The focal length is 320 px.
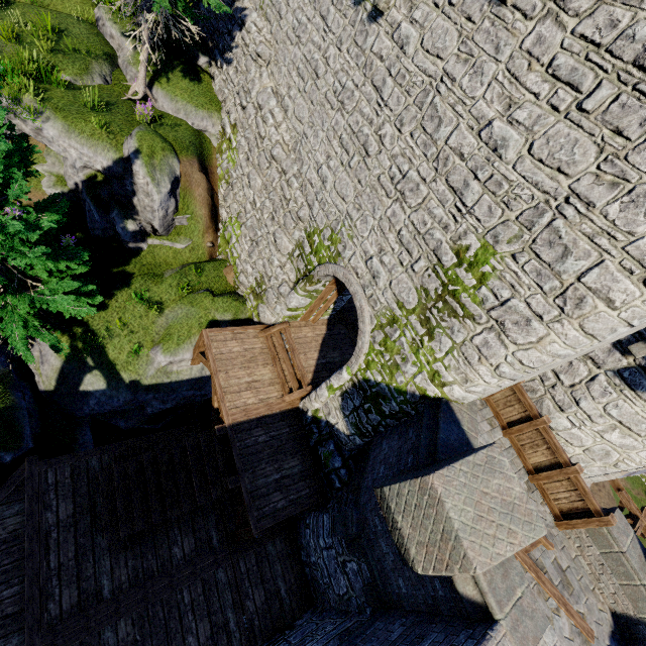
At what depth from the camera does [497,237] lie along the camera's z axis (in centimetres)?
567

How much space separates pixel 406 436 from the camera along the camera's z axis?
7328mm

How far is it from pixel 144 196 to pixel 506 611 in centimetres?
1343

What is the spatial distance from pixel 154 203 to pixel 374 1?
27.1ft

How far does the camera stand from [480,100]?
5754 millimetres

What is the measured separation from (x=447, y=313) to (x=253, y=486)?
22.1ft

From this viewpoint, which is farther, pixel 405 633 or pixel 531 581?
pixel 531 581

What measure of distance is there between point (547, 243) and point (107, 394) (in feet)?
41.7

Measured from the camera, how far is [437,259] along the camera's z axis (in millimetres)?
6633

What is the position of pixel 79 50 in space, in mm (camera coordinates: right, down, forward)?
(-8738, -9751, 11578)

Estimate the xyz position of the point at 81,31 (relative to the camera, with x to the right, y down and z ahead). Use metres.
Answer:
(-9.12, -10.98, 12.18)

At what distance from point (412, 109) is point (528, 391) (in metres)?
8.38

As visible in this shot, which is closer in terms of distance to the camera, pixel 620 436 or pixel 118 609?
pixel 118 609

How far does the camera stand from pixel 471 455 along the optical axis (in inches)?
203

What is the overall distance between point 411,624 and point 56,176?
1557 cm

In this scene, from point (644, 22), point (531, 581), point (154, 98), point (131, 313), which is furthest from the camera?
point (154, 98)

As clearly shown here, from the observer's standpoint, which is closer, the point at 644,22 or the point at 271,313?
the point at 644,22

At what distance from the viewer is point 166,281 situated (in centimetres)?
1185

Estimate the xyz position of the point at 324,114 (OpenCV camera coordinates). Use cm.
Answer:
(4, -595, 923)

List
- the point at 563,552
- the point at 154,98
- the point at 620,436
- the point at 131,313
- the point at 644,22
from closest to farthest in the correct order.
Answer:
1. the point at 644,22
2. the point at 563,552
3. the point at 620,436
4. the point at 131,313
5. the point at 154,98

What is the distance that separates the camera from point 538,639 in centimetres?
486

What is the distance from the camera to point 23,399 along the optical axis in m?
9.75

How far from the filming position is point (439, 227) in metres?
6.55
